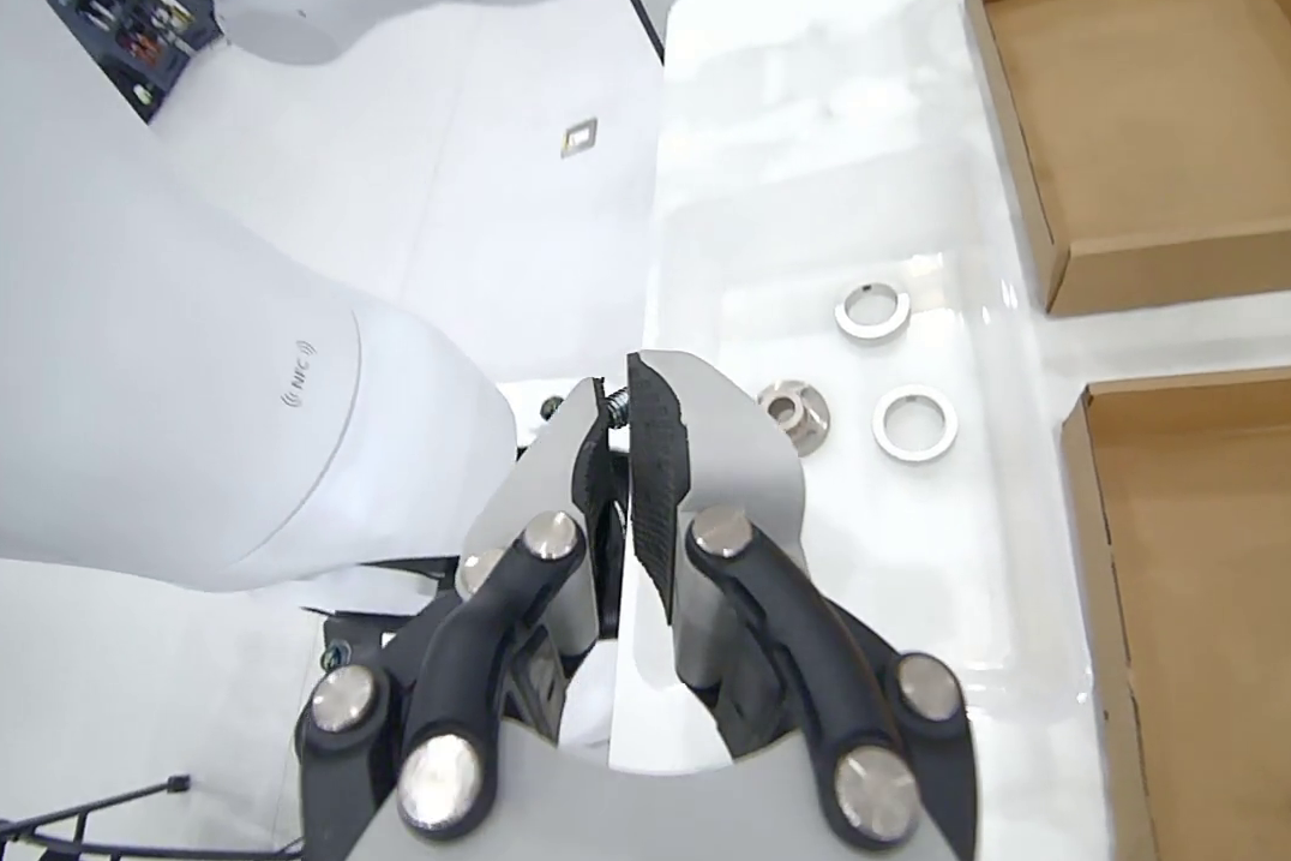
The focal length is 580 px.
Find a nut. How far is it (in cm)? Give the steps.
Pixel: (797, 414)
Opposite edges: (777, 383), (823, 441)
Size in the image = √((823 − 777)² + (441 − 383)²) = 74 px
Physical size ≈ 5.0 cm
Distance from the camera = focal length × physical size ÷ size in the image = 580 × 5.0 ÷ 74 = 39.2 cm
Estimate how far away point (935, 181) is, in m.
0.423
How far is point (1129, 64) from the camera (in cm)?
38.7
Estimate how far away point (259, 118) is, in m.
2.887
